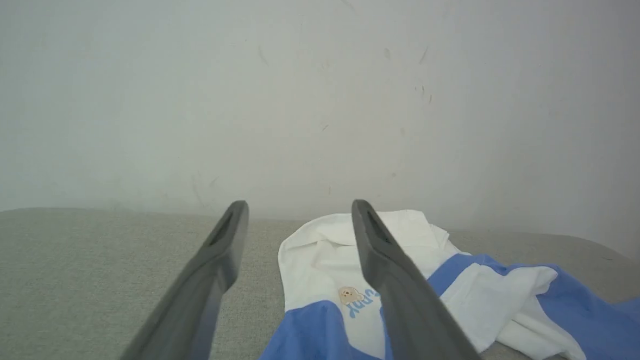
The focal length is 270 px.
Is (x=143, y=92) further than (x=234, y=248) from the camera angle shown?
Yes

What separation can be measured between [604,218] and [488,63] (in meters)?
0.577

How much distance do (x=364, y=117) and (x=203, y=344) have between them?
459mm

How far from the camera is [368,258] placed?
8.3 cm

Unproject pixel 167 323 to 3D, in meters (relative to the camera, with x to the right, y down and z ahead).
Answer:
(-0.033, 0.032, 0.057)

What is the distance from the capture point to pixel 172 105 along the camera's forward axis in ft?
1.437

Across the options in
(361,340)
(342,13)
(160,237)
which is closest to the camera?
(361,340)

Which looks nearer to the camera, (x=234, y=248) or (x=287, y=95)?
(x=234, y=248)

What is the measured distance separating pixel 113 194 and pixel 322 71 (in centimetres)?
46.3

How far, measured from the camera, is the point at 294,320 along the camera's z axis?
230 mm

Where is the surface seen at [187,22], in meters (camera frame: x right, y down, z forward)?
(-0.203, -0.241, 0.385)

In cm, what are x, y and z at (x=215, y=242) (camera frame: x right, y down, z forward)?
(-3.3, 2.0, 8.2)

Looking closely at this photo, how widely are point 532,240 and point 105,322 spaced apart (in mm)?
604

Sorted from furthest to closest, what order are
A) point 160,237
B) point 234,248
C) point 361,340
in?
point 160,237, point 361,340, point 234,248

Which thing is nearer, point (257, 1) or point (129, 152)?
point (257, 1)

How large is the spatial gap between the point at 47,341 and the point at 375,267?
27.5 centimetres

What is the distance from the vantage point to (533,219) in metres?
0.645

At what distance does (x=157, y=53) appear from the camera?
1.310ft

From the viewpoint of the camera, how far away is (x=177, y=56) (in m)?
0.405

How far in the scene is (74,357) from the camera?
0.609 ft

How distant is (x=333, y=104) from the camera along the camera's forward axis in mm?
467

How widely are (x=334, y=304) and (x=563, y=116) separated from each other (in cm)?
60.4

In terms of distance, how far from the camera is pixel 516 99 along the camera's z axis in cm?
49.9
